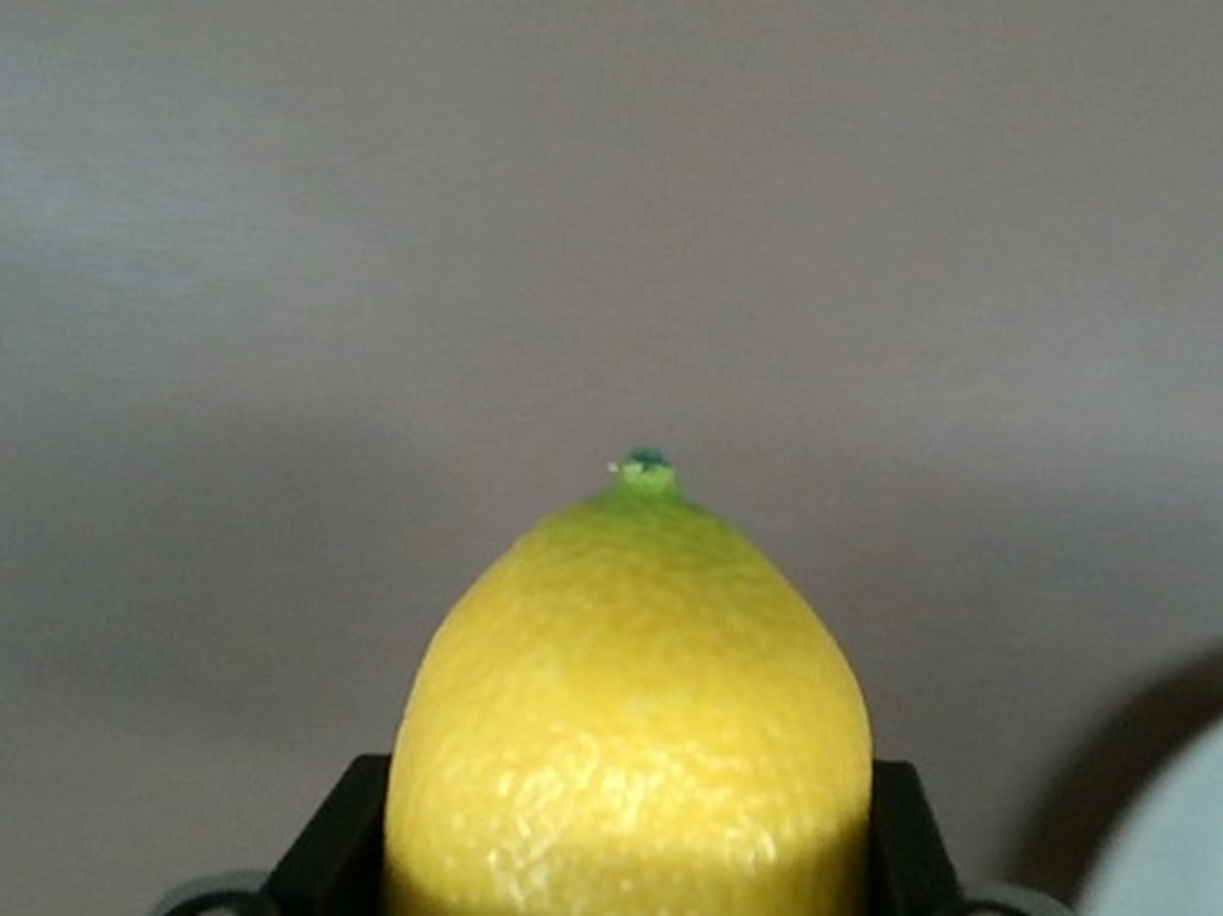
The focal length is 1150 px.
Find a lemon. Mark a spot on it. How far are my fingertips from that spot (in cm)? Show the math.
Where the fingertips would meet: pixel (633, 844), depth ≈ 16.4 cm
Lemon: pixel (632, 781), depth ≈ 12.8 cm
Ahead = object depth − fingertip depth = 12.8 − 16.4 = -3.6 cm
Right of the fingertips ≈ 0.2 cm
Down from the fingertips ≈ -2.1 cm
Total distance = √(ahead² + right² + down²) = √((-3.6)² + 0.2² + (-2.1)²) = 4.2 cm
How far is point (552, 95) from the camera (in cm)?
29.7
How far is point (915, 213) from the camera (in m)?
0.308
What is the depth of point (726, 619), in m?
0.143
